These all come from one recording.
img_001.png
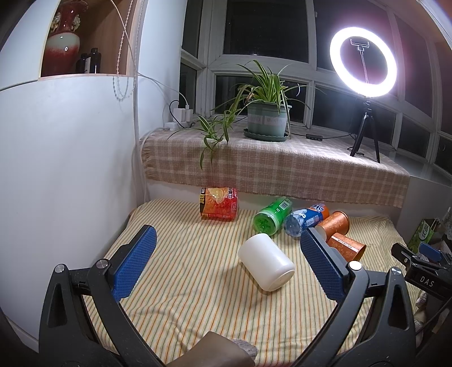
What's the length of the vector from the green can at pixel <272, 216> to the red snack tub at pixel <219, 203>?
13.7 centimeters
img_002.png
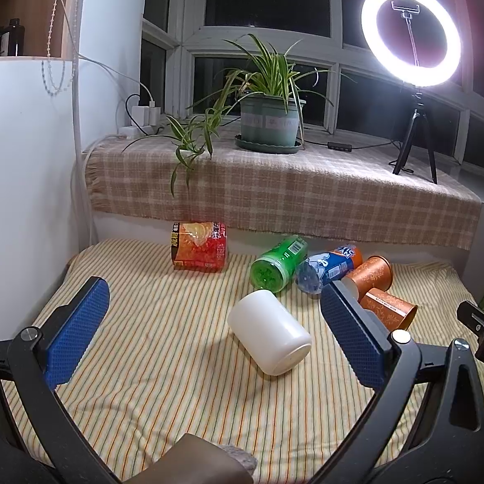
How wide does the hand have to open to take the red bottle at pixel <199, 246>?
9.6 centimeters
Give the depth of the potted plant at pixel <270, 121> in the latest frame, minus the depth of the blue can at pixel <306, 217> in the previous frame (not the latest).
10.8 centimeters
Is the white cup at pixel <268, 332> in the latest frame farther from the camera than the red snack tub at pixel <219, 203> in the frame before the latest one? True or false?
false
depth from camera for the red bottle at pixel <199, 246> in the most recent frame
43.4 centimeters
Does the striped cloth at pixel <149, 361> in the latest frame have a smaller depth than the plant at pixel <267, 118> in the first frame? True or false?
true
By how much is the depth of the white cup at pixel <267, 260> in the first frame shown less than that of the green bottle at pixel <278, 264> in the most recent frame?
12.1 centimeters
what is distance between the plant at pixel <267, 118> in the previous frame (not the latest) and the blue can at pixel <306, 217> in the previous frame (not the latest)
30.5 centimeters
